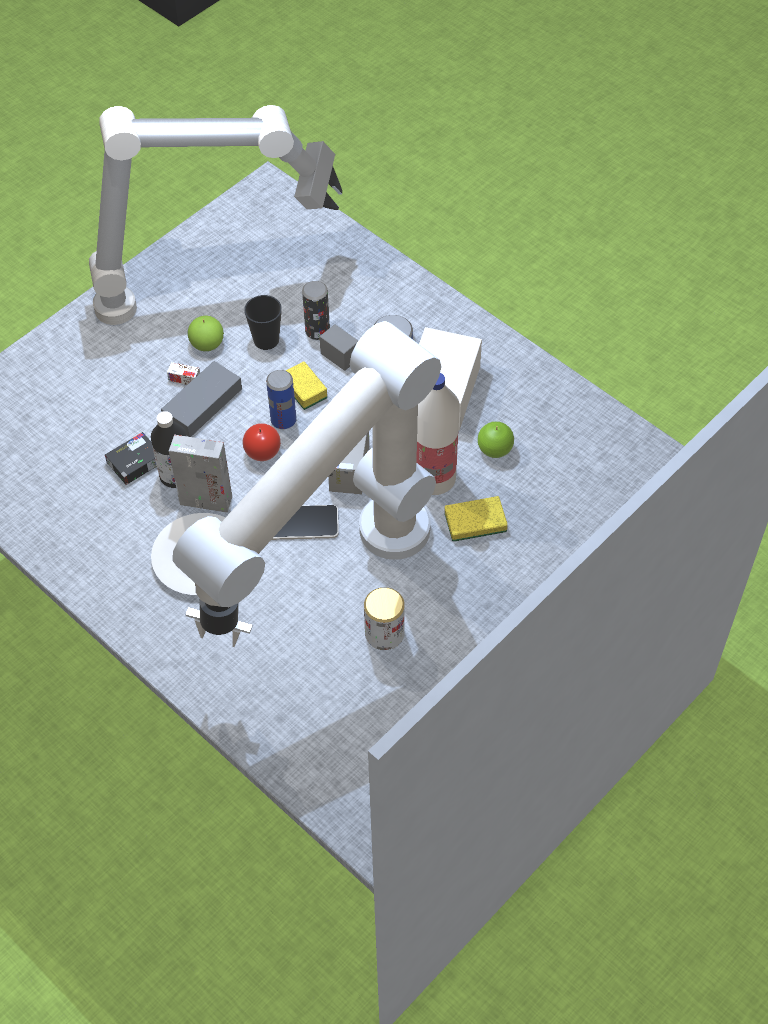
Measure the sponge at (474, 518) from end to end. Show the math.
Physical span ≈ 11.2 cm
Endpoints: (447, 524), (503, 513)
Span in the image = √((503 − 447)² + (524 − 513)²) = 57 px
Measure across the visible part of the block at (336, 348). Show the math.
Physical span ≈ 6.5 cm
Endpoints: (329, 358), (347, 333)
Span in the image = √((347 − 329)² + (358 − 333)²) = 31 px
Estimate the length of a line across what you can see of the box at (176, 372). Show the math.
Physical span ≈ 6.1 cm
Endpoints: (167, 371), (195, 376)
Span in the image = √((195 − 167)² + (376 − 371)²) = 28 px
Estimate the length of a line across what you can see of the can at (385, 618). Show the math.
Physical span ≈ 7.2 cm
Endpoints: (364, 618), (404, 618)
Span in the image = 404 − 364 = 40 px
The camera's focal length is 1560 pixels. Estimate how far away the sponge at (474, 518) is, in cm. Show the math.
Depth = focal length × physical span / span in the image = 1560 × 11.2 / 57 = 306.5 cm
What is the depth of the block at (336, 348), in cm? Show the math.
Depth = focal length × physical span / span in the image = 1560 × 6.5 / 31 = 327.1 cm
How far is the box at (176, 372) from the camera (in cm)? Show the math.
Depth = focal length × physical span / span in the image = 1560 × 6.1 / 28 = 339.9 cm
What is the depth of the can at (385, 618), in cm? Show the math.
Depth = focal length × physical span / span in the image = 1560 × 7.2 / 40 = 280.8 cm
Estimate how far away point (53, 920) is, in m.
3.37
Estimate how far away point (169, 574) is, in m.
2.98
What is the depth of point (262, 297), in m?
3.26
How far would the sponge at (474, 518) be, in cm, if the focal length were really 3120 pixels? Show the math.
Depth = focal length × physical span / span in the image = 3120 × 11.2 / 57 = 613.1 cm
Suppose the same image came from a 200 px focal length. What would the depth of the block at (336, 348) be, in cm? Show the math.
Depth = focal length × physical span / span in the image = 200 × 6.5 / 31 = 41.9 cm
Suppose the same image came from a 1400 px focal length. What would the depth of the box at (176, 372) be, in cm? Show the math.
Depth = focal length × physical span / span in the image = 1400 × 6.1 / 28 = 305.0 cm
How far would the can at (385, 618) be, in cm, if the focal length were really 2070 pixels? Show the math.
Depth = focal length × physical span / span in the image = 2070 × 7.2 / 40 = 372.6 cm
